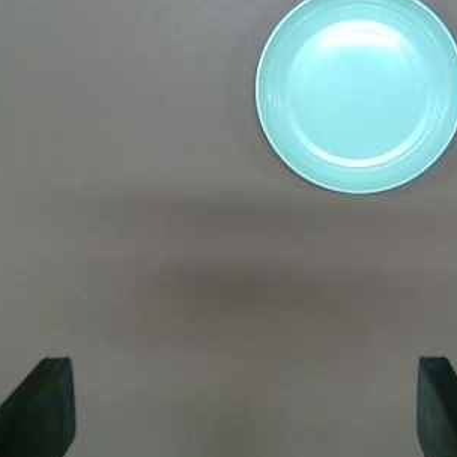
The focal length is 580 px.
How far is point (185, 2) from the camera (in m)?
0.57
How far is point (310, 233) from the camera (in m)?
0.59
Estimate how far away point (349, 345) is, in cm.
61.0
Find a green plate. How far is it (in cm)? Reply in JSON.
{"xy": [361, 83], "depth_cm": 56.9}
